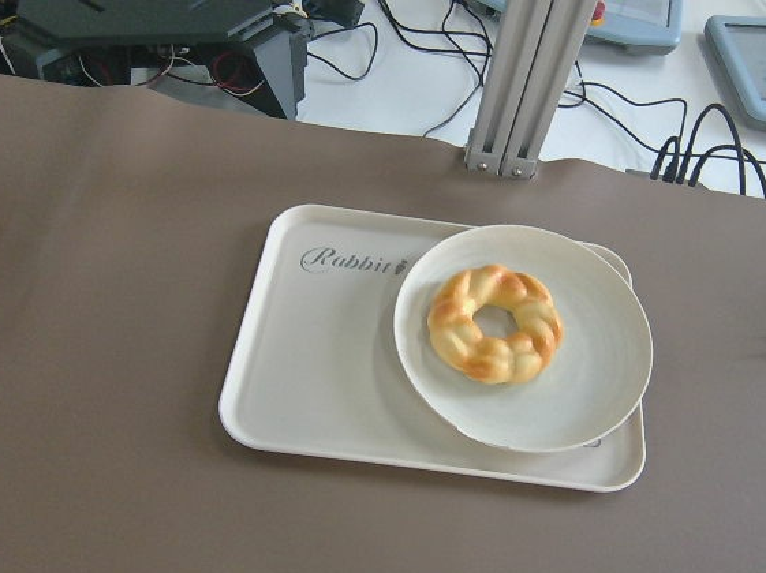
Need depth of the round white plate @ x=590, y=388 from the camera. Report lengths in cm. Leave out the unit. Answer: 45.7
the round white plate @ x=590, y=388, width
Report lengths in cm. Leave out the unit. Answer: 19.3
